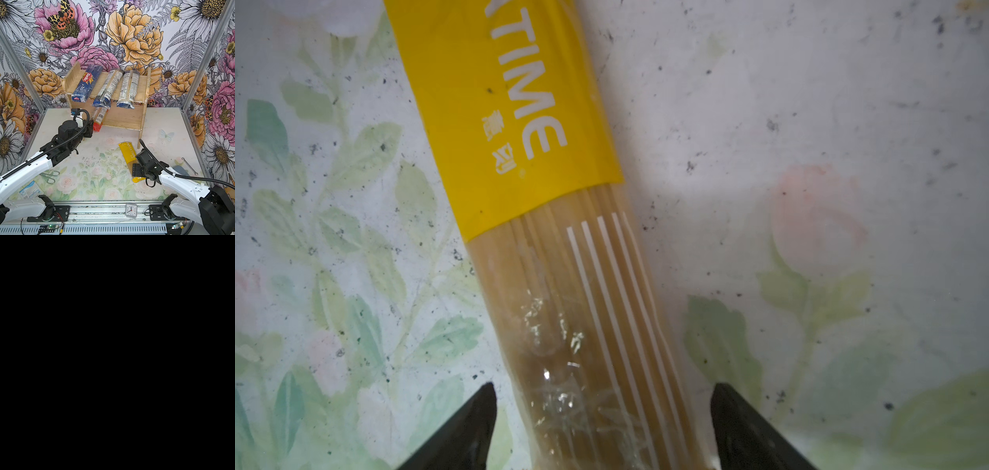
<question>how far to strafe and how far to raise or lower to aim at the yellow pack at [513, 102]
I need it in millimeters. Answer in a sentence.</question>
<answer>The gripper is lined up with the yellow pack at [513, 102] once it moves 32 millimetres left and 89 millimetres up.</answer>
